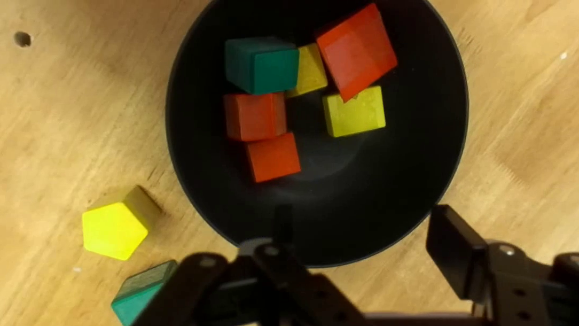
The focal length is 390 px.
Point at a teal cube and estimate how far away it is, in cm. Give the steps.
Pixel: (261, 57)
Edge pixels: (225, 66), (298, 66)
Size in pixels = 298 - 225 = 73 px
Actual size: about 4.4 cm
Distance = focal length * actual size / size in pixels = 390 * 4.4 / 73 = 23.5 cm
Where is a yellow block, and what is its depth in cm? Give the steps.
Pixel: (119, 219)
Edge pixels: (93, 252), (142, 190)
Size in pixels = sqrt((142 - 93)^2 + (252 - 190)^2) = 79 px
Actual size: about 5.2 cm
Distance = focal length * actual size / size in pixels = 390 * 5.2 / 79 = 25.7 cm
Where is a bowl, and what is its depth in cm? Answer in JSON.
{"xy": [366, 188], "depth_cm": 27.4}
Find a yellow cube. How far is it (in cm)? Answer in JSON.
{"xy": [311, 80], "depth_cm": 24.6}
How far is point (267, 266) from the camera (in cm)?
11.4
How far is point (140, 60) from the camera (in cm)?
25.7
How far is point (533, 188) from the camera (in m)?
0.318
